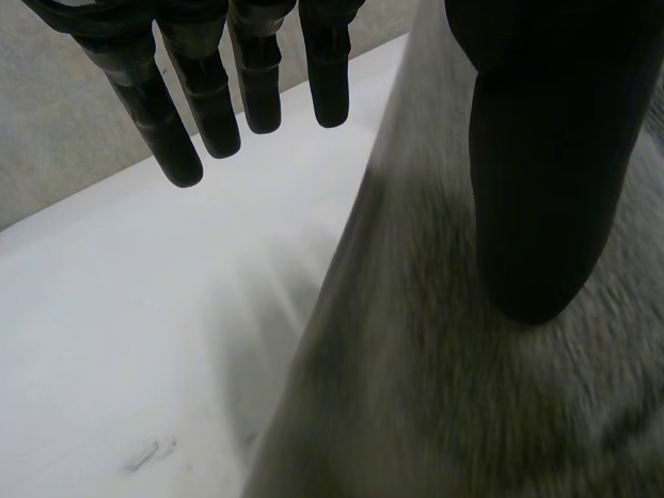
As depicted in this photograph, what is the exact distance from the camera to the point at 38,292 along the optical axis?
1.227ft

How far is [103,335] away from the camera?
0.28 meters

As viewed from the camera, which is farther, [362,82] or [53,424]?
[362,82]

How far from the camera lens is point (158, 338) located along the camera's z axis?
0.25 metres

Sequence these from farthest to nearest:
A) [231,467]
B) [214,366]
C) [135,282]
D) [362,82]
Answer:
[362,82] → [135,282] → [214,366] → [231,467]

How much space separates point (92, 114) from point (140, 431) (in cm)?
56.6

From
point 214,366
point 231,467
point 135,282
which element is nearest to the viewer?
point 231,467

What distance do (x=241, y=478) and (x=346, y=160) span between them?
0.27 meters

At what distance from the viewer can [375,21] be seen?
70.3 cm

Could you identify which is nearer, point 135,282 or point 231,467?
point 231,467

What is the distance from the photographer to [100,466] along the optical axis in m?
0.19

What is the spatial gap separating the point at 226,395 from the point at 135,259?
0.668 ft

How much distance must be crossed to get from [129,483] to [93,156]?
589mm

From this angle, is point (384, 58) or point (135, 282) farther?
point (384, 58)

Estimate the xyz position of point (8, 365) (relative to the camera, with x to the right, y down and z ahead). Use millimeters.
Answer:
(-226, 81, 292)

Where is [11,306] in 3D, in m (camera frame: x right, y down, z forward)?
(-0.287, 0.052, 0.374)

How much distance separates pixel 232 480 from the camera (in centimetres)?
16.3

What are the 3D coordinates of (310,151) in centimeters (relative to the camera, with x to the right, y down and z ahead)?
(-2.2, -9.6, 41.6)

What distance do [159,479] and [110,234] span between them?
0.32 m

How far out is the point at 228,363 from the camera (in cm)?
21.5

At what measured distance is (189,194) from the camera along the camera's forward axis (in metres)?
0.44

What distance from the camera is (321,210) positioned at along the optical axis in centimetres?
30.7

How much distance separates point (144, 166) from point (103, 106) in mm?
107
